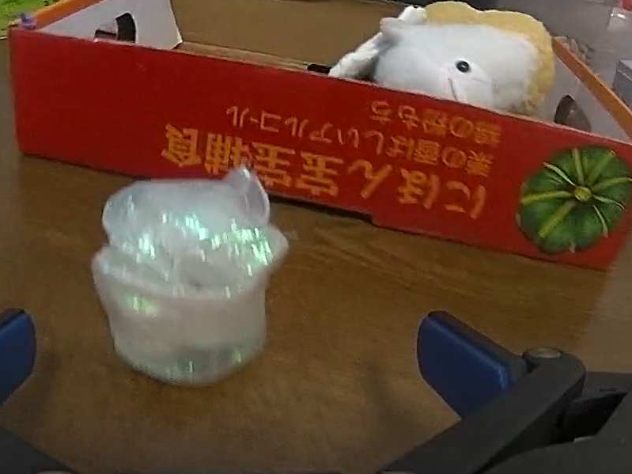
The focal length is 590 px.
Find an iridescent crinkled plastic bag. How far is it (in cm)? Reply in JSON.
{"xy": [185, 267], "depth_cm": 16.6}
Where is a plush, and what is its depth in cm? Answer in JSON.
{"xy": [444, 49], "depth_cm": 25.3}
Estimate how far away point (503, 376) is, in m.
0.091
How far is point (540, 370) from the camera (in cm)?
7.9
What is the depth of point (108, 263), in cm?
17.4
